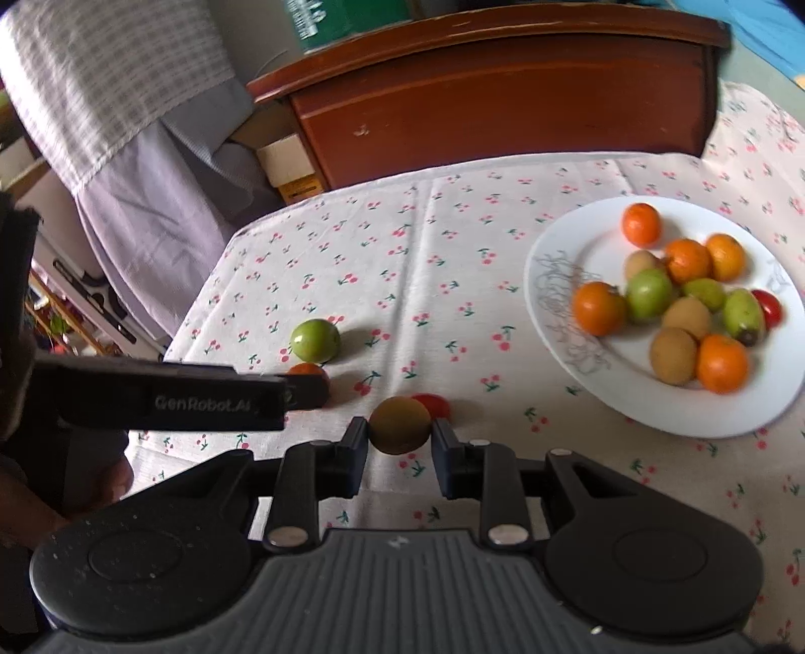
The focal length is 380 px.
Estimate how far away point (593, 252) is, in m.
0.230
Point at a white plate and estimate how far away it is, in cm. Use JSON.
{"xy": [585, 246], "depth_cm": 23.3}
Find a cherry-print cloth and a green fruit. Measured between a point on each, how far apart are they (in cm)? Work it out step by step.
Cherry-print cloth: pixel (415, 262), depth ≈ 28.7 cm
Green fruit: pixel (317, 339), depth ≈ 23.3 cm
Difference across the image ≈ 8.8 cm
Depth difference = 28.7 - 23.3 = 5.4 cm
Distance = √(difference across the image² + depth difference²) = √(8.8² + 5.4²) = 10.3 cm
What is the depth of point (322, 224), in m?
0.374
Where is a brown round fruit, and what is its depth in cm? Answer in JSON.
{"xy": [672, 355], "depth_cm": 14.6}
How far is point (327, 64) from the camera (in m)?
0.272
